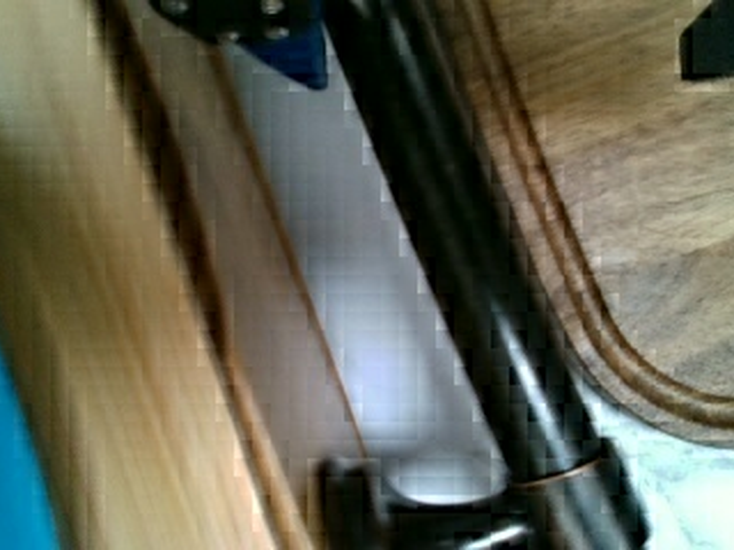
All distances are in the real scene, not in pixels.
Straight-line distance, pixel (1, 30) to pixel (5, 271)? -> 4.0 centimetres
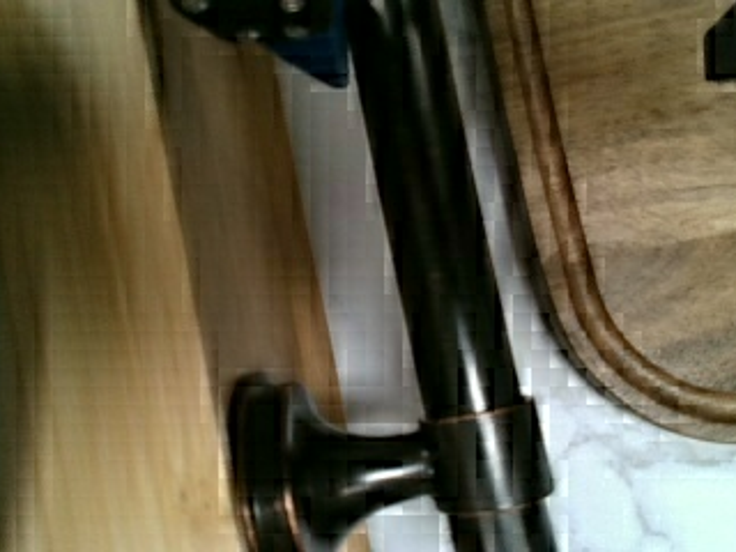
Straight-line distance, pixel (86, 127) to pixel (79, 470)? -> 5.5 centimetres
